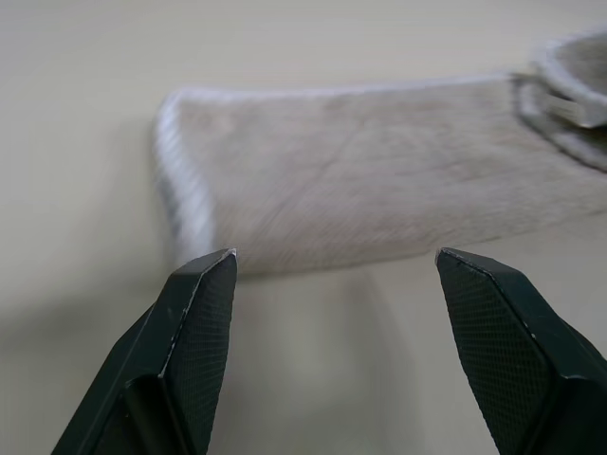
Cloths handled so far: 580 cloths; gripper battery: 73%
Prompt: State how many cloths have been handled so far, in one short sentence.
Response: So far, 580 cloths have been handled.

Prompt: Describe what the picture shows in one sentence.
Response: Two dark gripper fingers point toward a greyish-beige cloth with pale edging that lies on a plain light surface, with its right end bunched or folded over.

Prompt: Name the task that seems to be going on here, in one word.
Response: Folding

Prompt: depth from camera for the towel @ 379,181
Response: 16.9 centimetres

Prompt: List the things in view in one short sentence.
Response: In view are a greyish-beige cloth with pale edging, a light surface and two dark gripper fingers.

